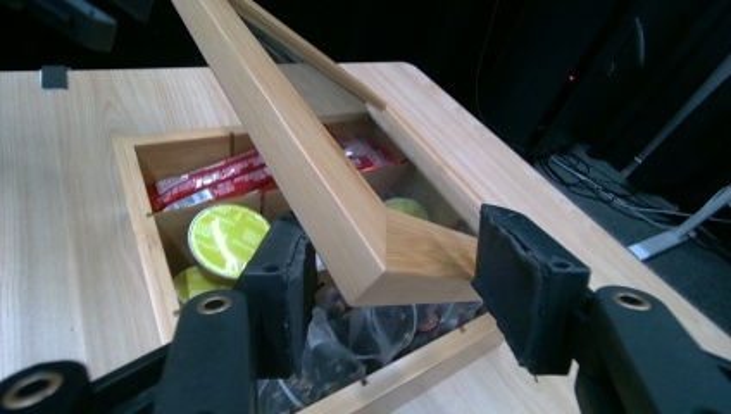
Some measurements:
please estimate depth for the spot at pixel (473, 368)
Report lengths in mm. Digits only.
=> 286
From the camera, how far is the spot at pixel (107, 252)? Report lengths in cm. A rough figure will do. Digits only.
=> 28
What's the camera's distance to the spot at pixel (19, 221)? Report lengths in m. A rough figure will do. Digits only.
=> 0.28
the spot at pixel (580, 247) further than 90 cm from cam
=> No.
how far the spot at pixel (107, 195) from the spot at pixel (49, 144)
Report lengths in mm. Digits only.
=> 88
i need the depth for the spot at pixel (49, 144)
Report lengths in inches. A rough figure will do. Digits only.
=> 13
